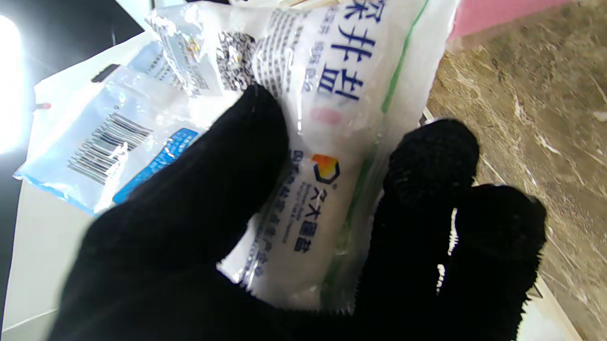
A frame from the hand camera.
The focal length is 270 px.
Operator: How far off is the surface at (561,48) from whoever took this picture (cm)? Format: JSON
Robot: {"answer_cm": 22}
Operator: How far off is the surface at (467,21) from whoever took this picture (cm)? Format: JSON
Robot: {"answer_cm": 32}
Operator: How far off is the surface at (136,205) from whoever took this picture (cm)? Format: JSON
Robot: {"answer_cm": 6}
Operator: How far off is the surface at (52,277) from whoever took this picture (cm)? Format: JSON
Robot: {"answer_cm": 70}
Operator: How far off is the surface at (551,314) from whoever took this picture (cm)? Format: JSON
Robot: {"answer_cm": 40}
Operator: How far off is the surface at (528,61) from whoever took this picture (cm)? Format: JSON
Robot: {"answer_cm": 26}
